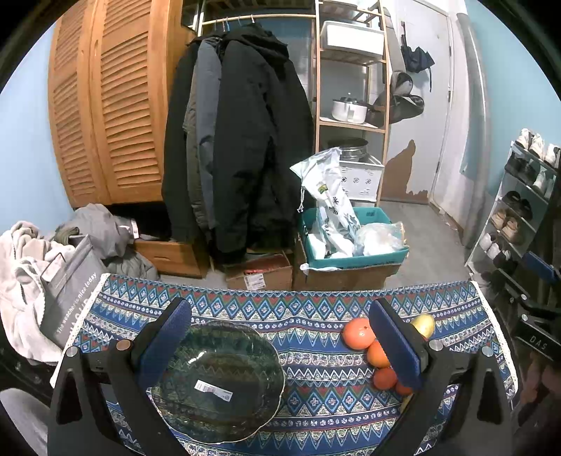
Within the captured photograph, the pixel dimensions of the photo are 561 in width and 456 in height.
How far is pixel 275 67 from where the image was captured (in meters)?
0.578

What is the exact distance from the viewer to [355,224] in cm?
72.9

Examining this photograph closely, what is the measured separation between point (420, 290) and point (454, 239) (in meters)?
1.314

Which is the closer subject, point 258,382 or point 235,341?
point 258,382

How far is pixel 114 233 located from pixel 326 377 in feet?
2.823

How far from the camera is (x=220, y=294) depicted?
477 mm

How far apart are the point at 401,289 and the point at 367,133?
0.861 meters

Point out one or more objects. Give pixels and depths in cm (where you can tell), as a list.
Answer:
- green glass bowl (217, 382)
- patterned tablecloth (315, 392): 29.8 cm

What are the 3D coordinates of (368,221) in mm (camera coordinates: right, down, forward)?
(371, -63, 841)

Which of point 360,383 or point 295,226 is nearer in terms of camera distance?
point 360,383

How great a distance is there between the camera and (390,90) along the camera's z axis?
65.9 centimetres

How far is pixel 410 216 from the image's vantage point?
5.040ft

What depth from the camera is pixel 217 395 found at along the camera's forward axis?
300mm

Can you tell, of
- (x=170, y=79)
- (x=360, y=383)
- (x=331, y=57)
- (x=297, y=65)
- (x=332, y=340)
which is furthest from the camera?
(x=297, y=65)

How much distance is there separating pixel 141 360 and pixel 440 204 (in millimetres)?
2187

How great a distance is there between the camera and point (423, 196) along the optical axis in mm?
1686

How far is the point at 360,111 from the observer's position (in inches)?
28.06

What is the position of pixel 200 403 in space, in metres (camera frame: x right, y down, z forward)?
(-0.141, 0.300, 0.282)
